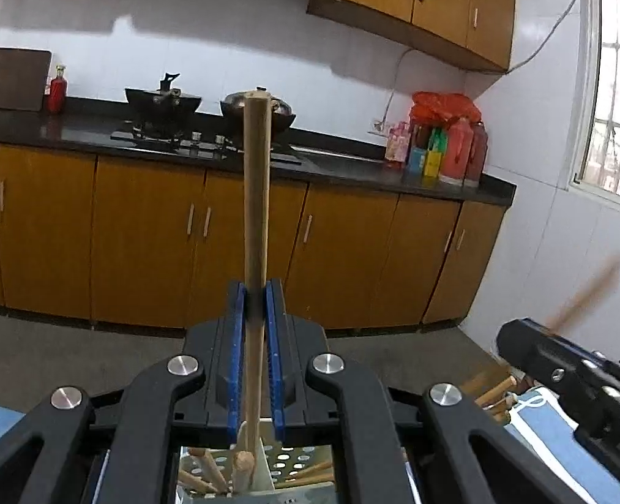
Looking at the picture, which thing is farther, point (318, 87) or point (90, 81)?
point (318, 87)

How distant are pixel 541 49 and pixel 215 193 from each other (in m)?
1.847

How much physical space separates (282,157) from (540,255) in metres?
1.367

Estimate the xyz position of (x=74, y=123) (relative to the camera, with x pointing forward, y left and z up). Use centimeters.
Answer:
(126.0, 95.6, 50.5)

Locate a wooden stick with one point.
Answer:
(256, 226)

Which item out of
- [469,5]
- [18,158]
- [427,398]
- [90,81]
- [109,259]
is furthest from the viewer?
[469,5]

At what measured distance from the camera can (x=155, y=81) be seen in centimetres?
153.0

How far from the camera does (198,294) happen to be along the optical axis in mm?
1437

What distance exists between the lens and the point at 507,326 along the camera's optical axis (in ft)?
0.514

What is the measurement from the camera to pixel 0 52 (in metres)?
1.131

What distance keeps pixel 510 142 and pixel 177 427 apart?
2211mm

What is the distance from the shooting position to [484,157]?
1990 mm

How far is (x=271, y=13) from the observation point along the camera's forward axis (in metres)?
1.586

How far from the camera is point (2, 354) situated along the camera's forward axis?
1008 millimetres

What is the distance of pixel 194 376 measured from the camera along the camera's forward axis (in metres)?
0.073

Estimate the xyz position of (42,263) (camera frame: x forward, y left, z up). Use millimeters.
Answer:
(1154, 981, -78)

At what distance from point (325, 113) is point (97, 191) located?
1.240 meters

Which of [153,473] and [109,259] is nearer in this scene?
[153,473]
